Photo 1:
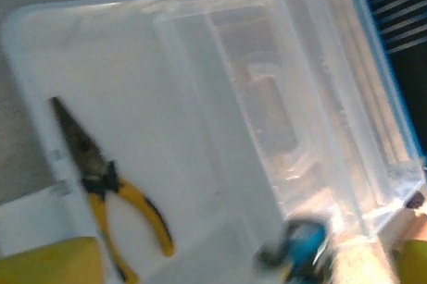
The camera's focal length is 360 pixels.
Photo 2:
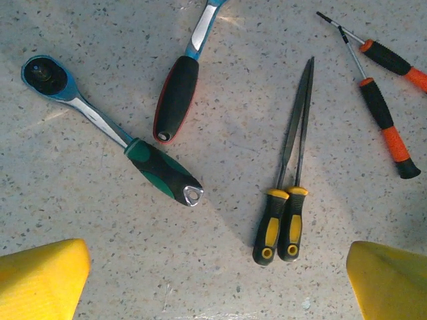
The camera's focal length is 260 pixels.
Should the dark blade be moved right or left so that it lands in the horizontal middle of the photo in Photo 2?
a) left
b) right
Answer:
a)
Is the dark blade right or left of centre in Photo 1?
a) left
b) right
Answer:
a)
